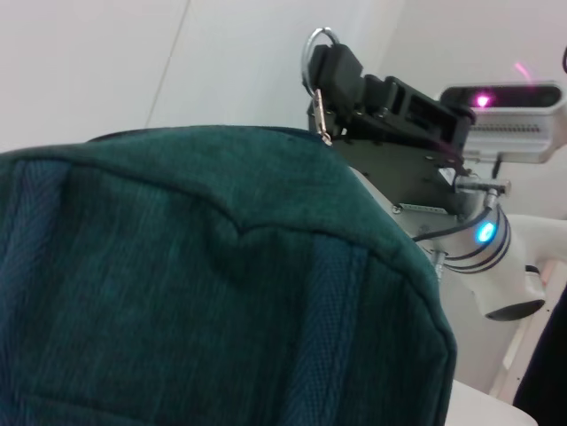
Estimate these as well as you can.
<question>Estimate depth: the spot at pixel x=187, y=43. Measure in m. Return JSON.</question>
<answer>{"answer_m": 0.643}</answer>
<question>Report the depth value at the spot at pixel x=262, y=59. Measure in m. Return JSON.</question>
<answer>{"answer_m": 0.836}</answer>
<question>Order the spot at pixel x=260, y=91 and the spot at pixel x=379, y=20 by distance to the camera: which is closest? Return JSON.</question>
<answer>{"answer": "spot at pixel x=260, y=91"}</answer>
